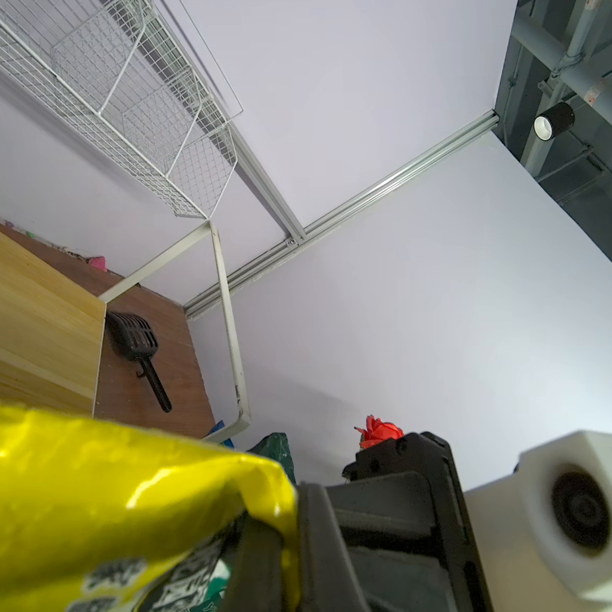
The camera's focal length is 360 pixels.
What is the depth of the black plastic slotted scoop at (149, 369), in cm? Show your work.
Actual size ≈ 20.5 cm
Endpoints: (121, 312), (170, 411)
Apparent size = sqrt((170 - 121)^2 + (411 - 312)^2) = 110 px
Depth = focal length * actual size / apparent size = 360 * 20.5 / 110 = 67.1 cm
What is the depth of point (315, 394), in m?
0.88
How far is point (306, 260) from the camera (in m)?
0.97
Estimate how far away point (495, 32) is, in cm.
70.4
